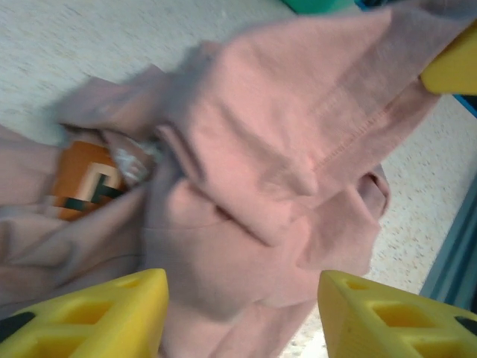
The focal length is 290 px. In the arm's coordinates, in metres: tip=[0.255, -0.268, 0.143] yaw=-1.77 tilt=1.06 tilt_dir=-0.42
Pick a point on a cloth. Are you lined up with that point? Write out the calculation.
Cloth: at (273, 128)
Going straight down, the gripper lands at: (188, 313)
Error right in the image ≈ 0.021 m
Error up in the image ≈ 0.080 m
Image right, in the arm's axes = (cos(yaw), sin(yaw)) = (cos(-1.77), sin(-1.77)) = (-0.198, -0.980)
Image up, in the arm's axes = (-sin(yaw), cos(yaw)) = (0.980, -0.198)
Move = error right · image right + error up · image up = 0.021 · (-0.198, -0.980) + 0.080 · (0.980, -0.198) = (0.074, -0.036) m
Goal = tip + move = (0.255, -0.268) + (0.074, -0.036) = (0.329, -0.304) m
Length of the move = √(0.074² + (-0.036)²) = 0.082 m
Lined up (within 0.02 m)? 0.082 ≥ 0.02, so no
